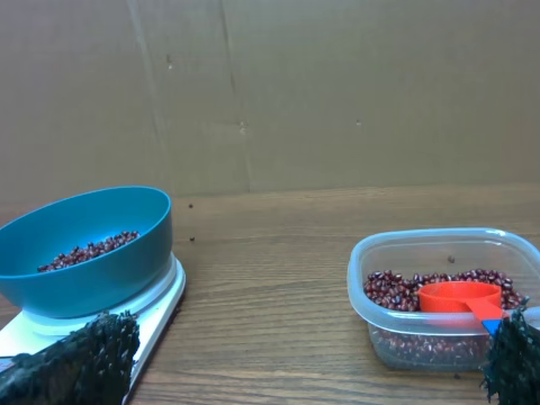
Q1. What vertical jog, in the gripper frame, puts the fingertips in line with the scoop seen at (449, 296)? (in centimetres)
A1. 12.1 cm down

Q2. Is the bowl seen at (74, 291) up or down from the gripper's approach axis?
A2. down

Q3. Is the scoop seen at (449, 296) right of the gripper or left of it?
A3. right

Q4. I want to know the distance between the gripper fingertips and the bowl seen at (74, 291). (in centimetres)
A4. approx. 28.4 cm

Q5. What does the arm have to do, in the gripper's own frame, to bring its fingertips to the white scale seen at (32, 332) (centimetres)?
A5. 26.5 cm to the left, 17.8 cm down, 17.9 cm forward

